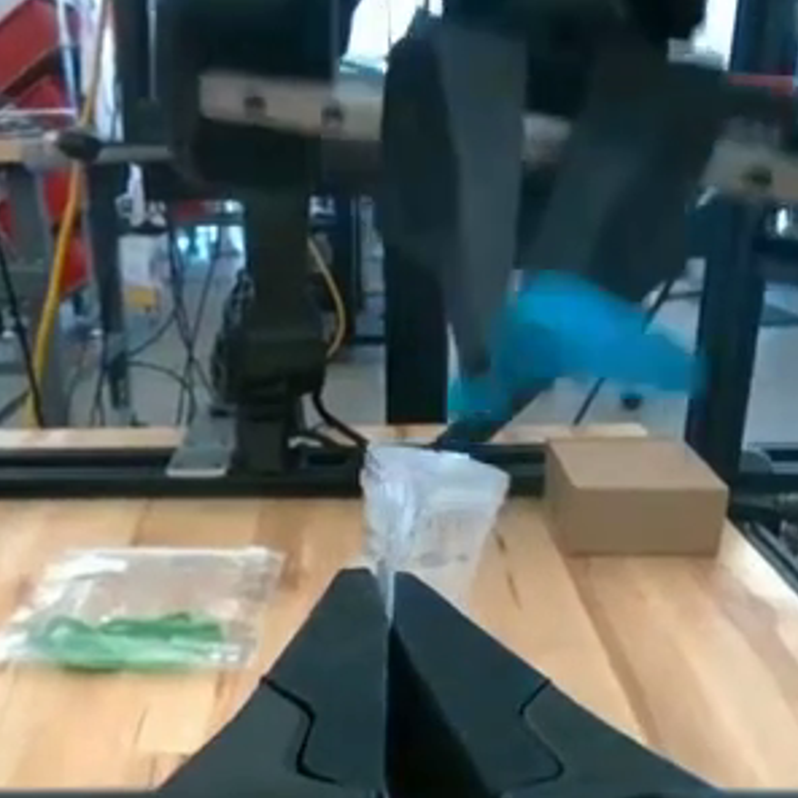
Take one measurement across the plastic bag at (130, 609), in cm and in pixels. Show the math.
Physical span ~ 16.0 cm
Endpoints: (20, 609), (262, 609)
Apparent span = 262 - 20 = 242 px
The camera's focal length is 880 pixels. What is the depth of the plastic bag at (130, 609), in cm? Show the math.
Depth = focal length * physical span / apparent span = 880 * 16.0 / 242 = 58.2 cm
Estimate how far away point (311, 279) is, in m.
0.659
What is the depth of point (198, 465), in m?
0.755
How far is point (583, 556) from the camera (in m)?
0.619
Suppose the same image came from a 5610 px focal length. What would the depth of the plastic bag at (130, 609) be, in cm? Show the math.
Depth = focal length * physical span / apparent span = 5610 * 16.0 / 242 = 370.9 cm
